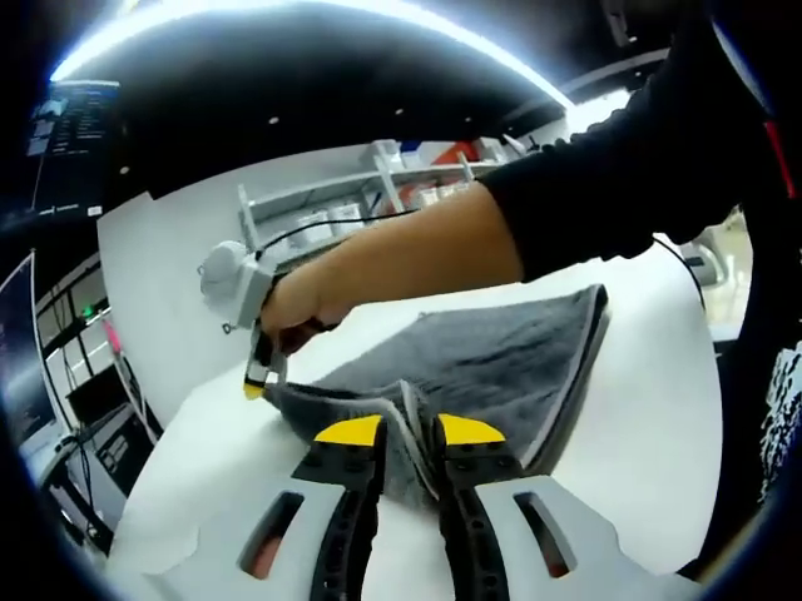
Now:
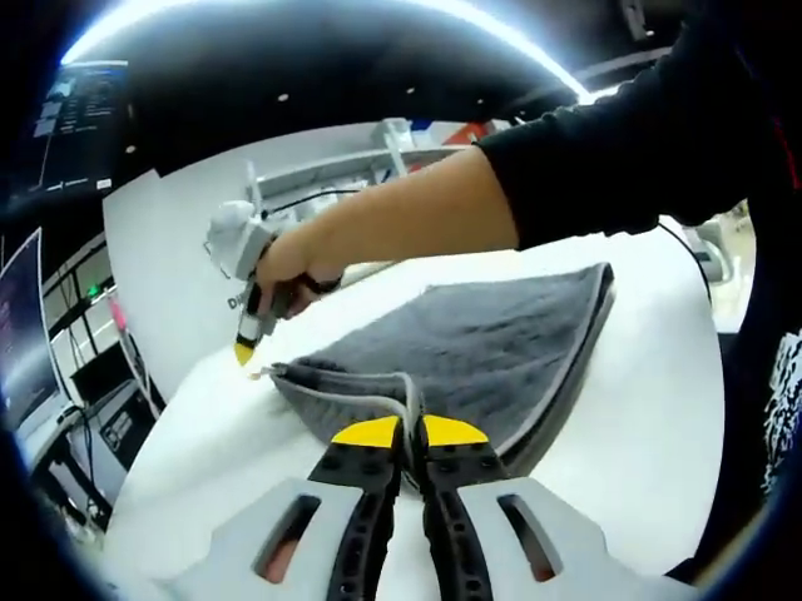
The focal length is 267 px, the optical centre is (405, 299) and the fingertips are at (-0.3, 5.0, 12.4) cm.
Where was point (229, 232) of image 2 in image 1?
[225, 281]
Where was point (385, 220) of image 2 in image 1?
[391, 260]
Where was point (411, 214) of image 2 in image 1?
[418, 253]
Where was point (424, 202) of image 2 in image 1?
[430, 240]
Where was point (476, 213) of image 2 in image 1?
[481, 249]
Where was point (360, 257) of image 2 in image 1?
[366, 298]
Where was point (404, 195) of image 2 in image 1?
[410, 234]
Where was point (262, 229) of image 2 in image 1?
[261, 274]
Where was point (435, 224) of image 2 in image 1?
[441, 262]
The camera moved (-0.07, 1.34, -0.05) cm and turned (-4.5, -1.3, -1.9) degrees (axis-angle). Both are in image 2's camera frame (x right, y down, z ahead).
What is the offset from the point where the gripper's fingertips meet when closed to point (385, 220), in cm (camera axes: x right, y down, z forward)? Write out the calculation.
Same point in image 1: (391, 260)
Lens distortion: too large to triangulate
Estimated depth ≈ 20.4 cm
Right of the camera ≈ -1.6 cm
Down from the camera ≈ -6.2 cm
Offset = (right, down, depth) - fingertips = (-1.6, -6.2, 20.4) - (-0.3, 5.0, 12.4) = (-1.3, -11.2, 8.0) cm
If I closed now, would that point be between the fingertips? no
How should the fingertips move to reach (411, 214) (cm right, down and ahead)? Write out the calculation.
Same point in image 1: (418, 253)
Lens distortion: too large to triangulate
Estimated depth ≈ 19.6 cm
Right of the camera ≈ 0.5 cm
Down from the camera ≈ -6.4 cm
Offset = (right, down, depth) - fingertips = (0.5, -6.4, 19.6) - (-0.3, 5.0, 12.4) = (0.8, -11.4, 7.2) cm
If I closed now, would that point be between the fingertips? no
